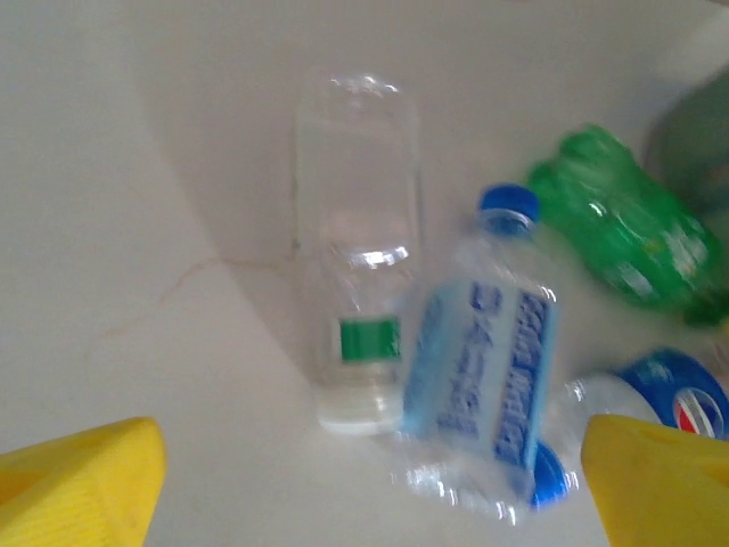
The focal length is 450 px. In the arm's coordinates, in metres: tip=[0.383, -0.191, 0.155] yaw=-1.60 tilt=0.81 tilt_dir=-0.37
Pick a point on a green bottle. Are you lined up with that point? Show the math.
Green bottle: pixel (633, 234)
Where the gripper would land if it went straight down: (279, 425)
Gap right in the image: about 0.182 m
Gap up in the image: about 0.098 m
Image right, in the arm's axes = (cos(yaw), sin(yaw)) = (cos(-1.60), sin(-1.60)) = (-0.029, -1.000)
Image up, in the arm's axes = (-sin(yaw), cos(yaw)) = (1.000, -0.029)
Move = gap right * image right + gap up * image up = 0.182 * (-0.029, -1.000) + 0.098 * (1.000, -0.029) = (0.093, -0.185) m
Target = tip + move = (0.383, -0.191) + (0.093, -0.185) = (0.476, -0.376) m
Length of the move = sqrt(0.093^2 + (-0.185)^2) = 0.207 m
Lined up (within 0.02 m)? 0.207 >= 0.02, so no
